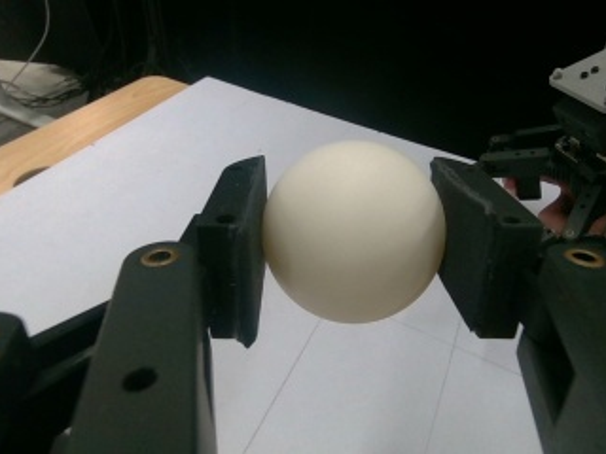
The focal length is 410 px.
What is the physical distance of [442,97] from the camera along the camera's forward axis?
109.5 centimetres

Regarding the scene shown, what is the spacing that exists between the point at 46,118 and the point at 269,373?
5.968 ft

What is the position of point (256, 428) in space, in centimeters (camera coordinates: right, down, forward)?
(-2.6, 11.6, 23.7)

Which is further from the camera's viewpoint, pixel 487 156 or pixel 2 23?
pixel 2 23

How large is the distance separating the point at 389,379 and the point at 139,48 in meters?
1.673

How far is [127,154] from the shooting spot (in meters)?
0.426

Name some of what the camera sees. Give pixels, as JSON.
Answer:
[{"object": "cream-white ball", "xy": [353, 231]}]

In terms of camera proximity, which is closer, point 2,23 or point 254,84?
point 254,84

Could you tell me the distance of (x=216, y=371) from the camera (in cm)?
26.1

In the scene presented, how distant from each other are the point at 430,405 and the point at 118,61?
1.820 metres

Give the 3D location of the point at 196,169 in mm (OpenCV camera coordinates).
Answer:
(-106, -58, 416)

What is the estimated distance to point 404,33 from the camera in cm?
105.8

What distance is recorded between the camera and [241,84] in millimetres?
1498

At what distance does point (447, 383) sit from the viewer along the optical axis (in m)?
0.264

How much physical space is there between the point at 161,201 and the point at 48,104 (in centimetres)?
178.5

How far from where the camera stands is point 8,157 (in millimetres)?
445

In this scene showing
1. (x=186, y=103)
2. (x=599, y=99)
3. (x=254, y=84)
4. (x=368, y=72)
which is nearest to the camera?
(x=599, y=99)

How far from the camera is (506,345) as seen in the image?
0.287 meters
